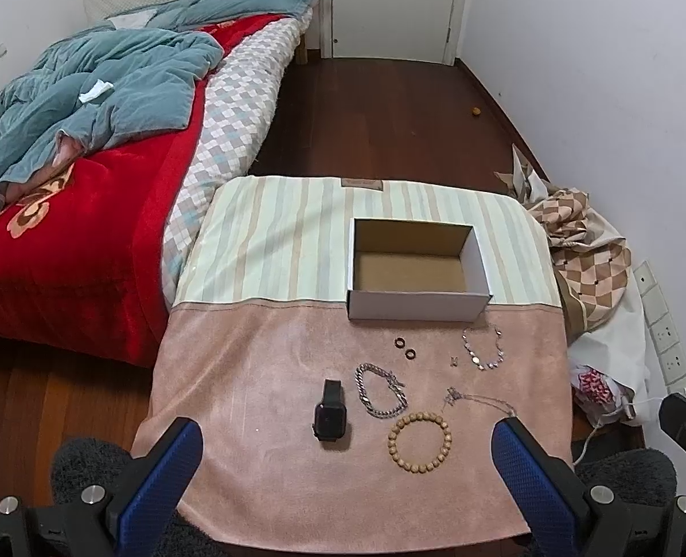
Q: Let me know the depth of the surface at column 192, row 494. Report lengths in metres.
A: From the lens, the surface at column 192, row 494 is about 0.324 m away.
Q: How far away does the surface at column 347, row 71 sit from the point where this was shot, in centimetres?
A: In this image, the depth of the surface at column 347, row 71 is roughly 198.6 cm.
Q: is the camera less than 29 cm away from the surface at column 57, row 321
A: no
